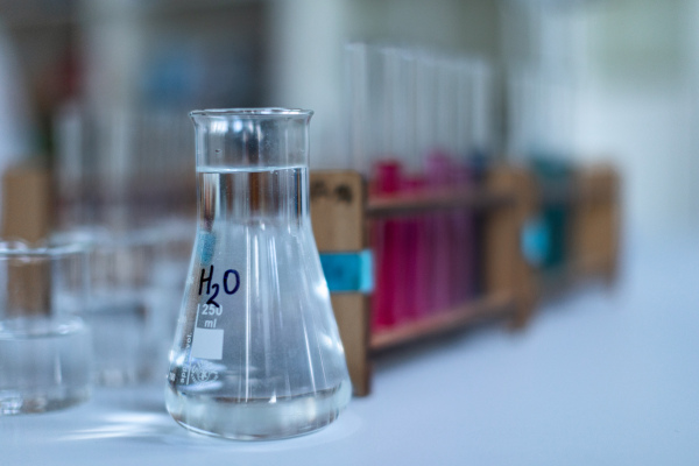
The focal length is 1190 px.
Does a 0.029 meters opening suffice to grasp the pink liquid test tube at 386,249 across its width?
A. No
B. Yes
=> B. Yes
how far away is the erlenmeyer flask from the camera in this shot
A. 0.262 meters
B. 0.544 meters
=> B. 0.544 meters
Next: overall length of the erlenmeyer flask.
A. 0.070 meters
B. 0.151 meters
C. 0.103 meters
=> B. 0.151 meters
